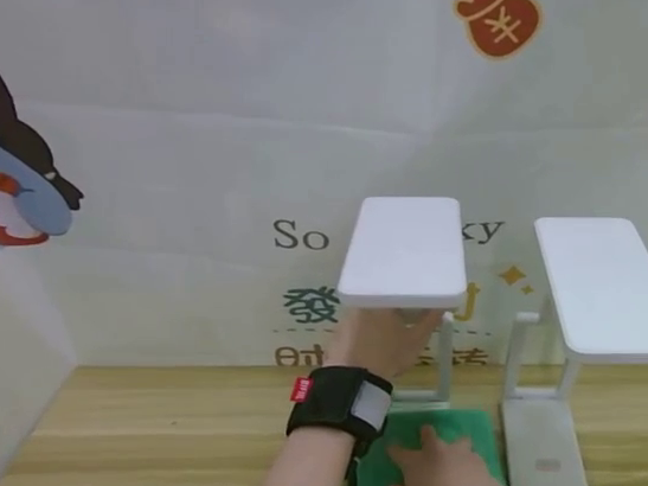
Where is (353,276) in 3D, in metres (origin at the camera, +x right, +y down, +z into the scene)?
(0.017, 0.021, 0.354)

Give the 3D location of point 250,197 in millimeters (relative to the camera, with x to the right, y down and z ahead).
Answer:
(-62, -44, 567)

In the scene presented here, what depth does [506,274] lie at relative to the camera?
1.947 ft

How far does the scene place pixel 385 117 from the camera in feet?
1.63

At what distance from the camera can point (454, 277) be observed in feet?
1.12

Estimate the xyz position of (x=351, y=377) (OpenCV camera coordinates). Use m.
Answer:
(0.018, 0.100, 0.407)

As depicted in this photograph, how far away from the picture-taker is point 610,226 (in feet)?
1.31

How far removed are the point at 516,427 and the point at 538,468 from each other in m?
0.06

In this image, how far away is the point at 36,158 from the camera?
59.2 cm

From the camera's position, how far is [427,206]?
0.43m

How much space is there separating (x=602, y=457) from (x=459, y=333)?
20.7 cm

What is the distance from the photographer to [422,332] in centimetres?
50.0

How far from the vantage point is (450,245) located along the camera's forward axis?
1.245 feet

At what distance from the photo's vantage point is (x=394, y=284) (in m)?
0.34
